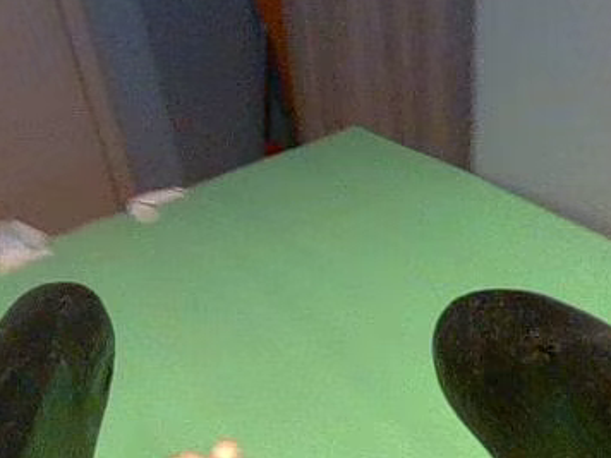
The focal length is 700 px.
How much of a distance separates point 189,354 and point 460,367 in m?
0.360

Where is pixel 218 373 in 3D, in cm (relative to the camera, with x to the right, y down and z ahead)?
(-5.5, 9.0, 42.0)

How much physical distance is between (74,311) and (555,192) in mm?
484

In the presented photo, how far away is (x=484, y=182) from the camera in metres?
0.585

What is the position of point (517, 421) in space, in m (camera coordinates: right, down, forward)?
(0.026, 0.024, 0.087)

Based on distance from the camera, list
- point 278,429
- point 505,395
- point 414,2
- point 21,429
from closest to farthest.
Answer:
point 21,429 < point 505,395 < point 278,429 < point 414,2

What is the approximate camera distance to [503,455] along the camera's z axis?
3.62 inches

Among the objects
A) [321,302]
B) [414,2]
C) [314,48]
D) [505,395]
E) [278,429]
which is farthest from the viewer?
[314,48]

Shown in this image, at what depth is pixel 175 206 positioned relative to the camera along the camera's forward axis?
0.652 m

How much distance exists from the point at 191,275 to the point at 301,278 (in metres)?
0.089

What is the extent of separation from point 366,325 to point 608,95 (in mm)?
212

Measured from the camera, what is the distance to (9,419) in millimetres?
63

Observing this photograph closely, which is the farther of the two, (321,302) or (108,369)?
(321,302)

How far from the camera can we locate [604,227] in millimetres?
495

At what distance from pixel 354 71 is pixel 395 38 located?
0.095 meters

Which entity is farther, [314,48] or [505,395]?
[314,48]

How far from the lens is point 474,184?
0.607 m

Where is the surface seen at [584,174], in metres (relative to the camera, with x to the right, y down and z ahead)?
(0.189, -0.036, 0.497)

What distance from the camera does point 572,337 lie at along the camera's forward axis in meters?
0.081

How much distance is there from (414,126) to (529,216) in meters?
0.332

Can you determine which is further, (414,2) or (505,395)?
(414,2)

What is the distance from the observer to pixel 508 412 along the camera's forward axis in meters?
0.088

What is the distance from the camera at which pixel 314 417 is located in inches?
14.90
